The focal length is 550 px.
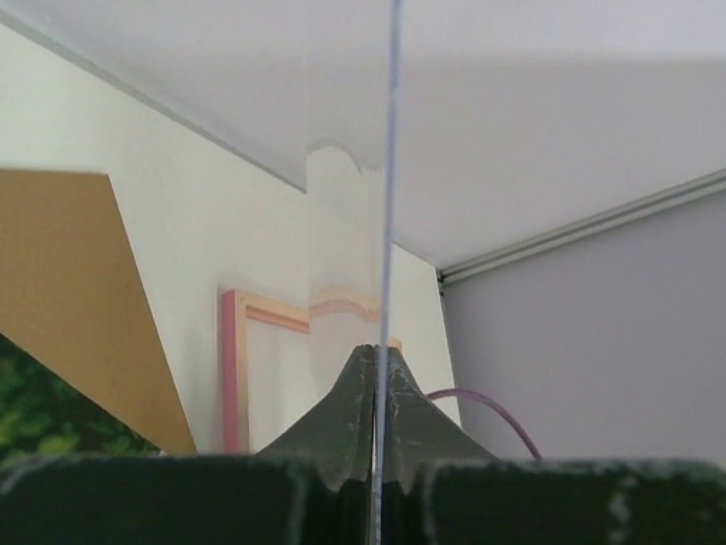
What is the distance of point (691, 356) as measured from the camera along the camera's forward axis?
0.868 metres

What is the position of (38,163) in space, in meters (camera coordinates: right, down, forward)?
(-0.276, -0.093, 0.481)

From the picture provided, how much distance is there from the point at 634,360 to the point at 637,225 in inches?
9.51

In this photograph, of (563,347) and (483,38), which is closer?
(483,38)

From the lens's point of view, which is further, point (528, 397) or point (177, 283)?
point (528, 397)

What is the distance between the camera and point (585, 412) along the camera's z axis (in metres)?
0.939

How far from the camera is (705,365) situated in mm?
852

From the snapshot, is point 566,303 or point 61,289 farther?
point 566,303

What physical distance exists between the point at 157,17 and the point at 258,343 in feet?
1.121

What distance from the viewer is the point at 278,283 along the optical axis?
690mm

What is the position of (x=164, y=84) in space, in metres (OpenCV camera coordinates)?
(-0.212, -0.201, 0.605)

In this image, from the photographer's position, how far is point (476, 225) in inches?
38.61

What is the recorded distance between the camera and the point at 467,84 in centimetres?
64.6

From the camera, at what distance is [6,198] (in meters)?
0.447

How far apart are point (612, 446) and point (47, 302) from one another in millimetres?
852

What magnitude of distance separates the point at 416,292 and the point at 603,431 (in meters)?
0.399

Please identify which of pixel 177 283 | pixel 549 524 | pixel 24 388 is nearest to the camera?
pixel 549 524

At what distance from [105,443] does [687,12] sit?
701 mm

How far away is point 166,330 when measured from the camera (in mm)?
532

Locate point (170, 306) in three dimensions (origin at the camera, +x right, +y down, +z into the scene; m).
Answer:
(-0.188, 0.034, 0.546)

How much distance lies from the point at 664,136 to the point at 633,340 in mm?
345

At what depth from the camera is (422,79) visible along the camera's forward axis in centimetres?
63.4

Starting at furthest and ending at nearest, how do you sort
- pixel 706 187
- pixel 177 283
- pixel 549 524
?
pixel 706 187 > pixel 177 283 > pixel 549 524
